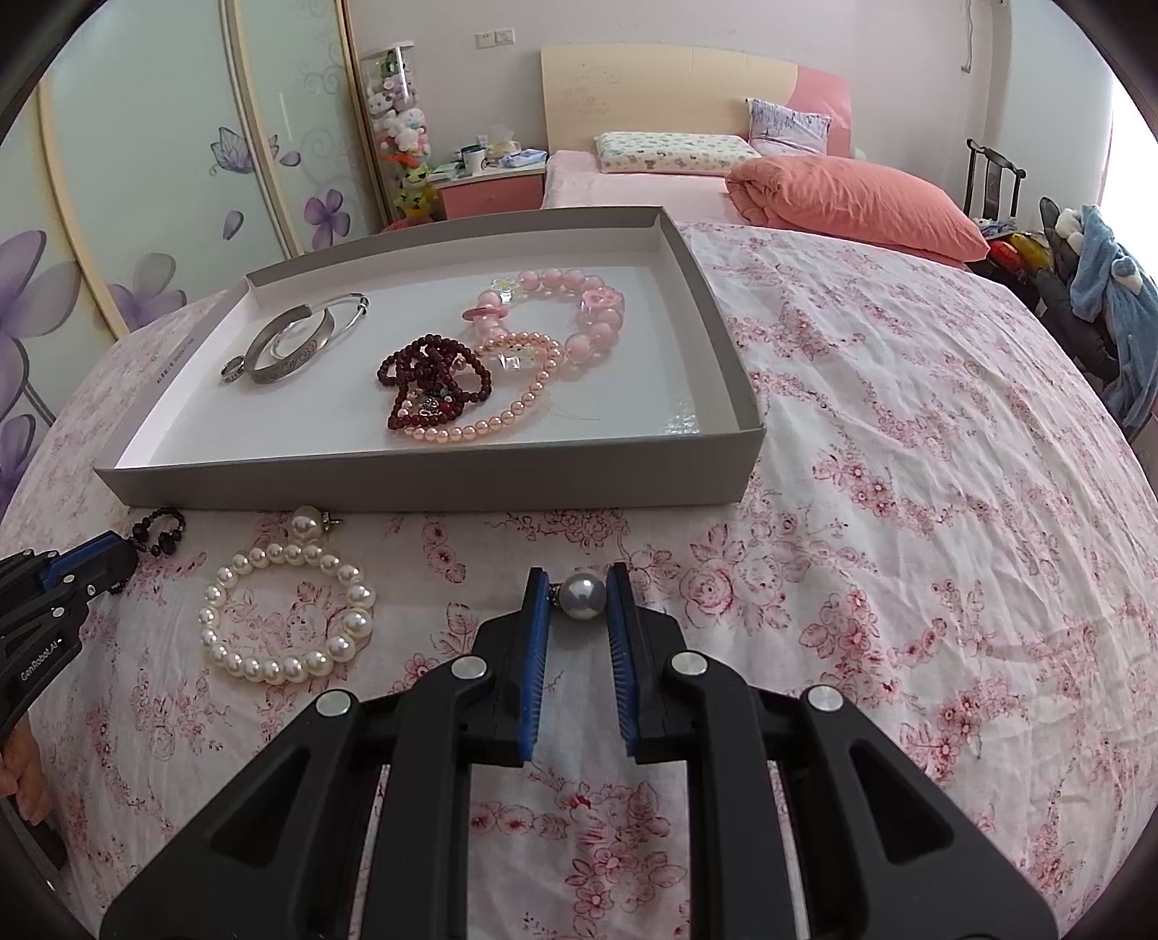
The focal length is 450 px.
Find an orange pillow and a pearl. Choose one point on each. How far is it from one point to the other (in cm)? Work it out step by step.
Orange pillow: at (838, 197), depth ≈ 79.4 cm
Pearl: at (580, 592), depth ≈ 11.7 cm
Difference in the image plane ≈ 93.3 cm
Depth difference = 79.4 - 11.7 = 67.7 cm
Total distance = √(difference in the image plane² + depth difference²) = √(93.3² + 67.7²) = 115.3 cm
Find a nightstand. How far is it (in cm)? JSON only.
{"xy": [492, 191], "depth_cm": 160.2}
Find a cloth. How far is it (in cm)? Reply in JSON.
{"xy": [939, 543], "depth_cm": 12.6}
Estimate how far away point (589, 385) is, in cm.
18.5
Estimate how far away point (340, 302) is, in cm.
26.0
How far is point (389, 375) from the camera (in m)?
0.20
